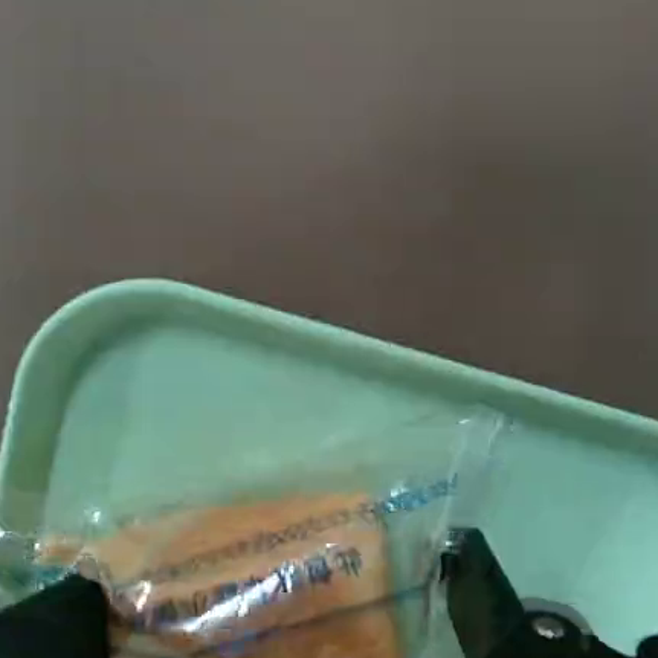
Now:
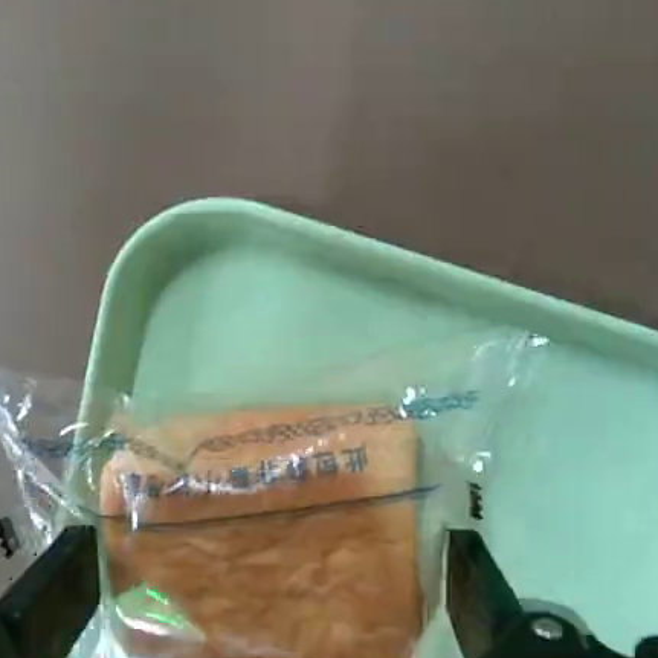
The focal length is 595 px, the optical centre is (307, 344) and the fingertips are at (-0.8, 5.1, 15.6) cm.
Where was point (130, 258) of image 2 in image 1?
[46, 344]
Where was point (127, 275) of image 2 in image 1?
[42, 362]
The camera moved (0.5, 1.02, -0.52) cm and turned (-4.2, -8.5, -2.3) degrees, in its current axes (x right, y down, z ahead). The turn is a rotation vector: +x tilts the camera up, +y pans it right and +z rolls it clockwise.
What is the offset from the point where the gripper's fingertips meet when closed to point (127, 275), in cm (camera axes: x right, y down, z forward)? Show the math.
In image 1: (42, 362)
Lens distortion: small
Without the rotation = (42, 362) rotated by (4.2, 8.5, 2.3) degrees = (142, 310)
Parallax in y = 310 - 275 = 35 px
Pixels from centre = 310 - 344 = -34 px
Depth = (focal length · move down - pixels from centre · move ahead) / parallax = (595 · 1.02 - (-34) · (-0.52)) / 35 = (606.9 - 17.68) / 35 = 589.22 / 35 = 16.8 cm
Right of the camera = (x - centre x) · depth / focal length = (127 - 307) · 16.8 / 595 = -5.1 cm
Down from the camera = (y - centre y) · depth / focal length = (275 - 344) · 16.8 / 595 = -1.9 cm
From the fingertips = (right, down, depth) - fingertips = (-5.1, -1.9, 16.8) - (-0.8, 5.1, 15.6) = (-4.3, -7.0, 1.2) cm
Would closing now pinch that exact spot? no
